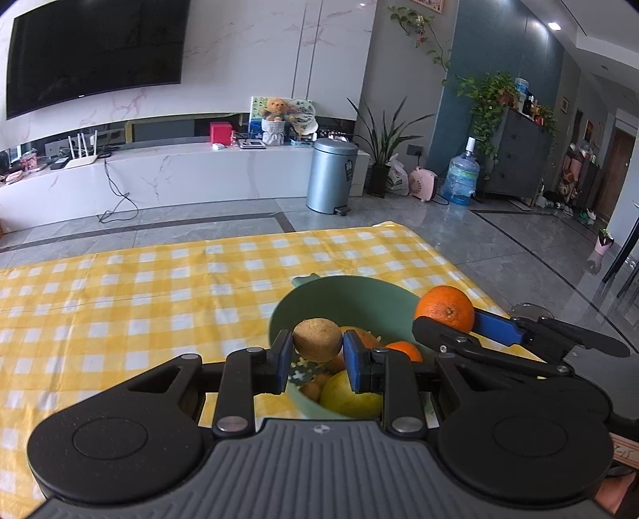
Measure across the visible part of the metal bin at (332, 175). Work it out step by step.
Physical size ≈ 24.4 cm
Edge pixels: (309, 174), (352, 179)
Size in the image = √((352 − 309)² + (179 − 174)²) = 43 px
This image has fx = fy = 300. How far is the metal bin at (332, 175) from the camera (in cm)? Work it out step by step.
Depth = focal length × physical size ÷ size in the image = 300 × 24.4 ÷ 43 = 170.2 cm
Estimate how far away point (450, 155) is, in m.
2.44
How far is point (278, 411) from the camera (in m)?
0.28
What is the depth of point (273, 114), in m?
1.64
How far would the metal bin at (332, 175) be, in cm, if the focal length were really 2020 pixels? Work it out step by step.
Depth = focal length × physical size ÷ size in the image = 2020 × 24.4 ÷ 43 = 1146.2 cm
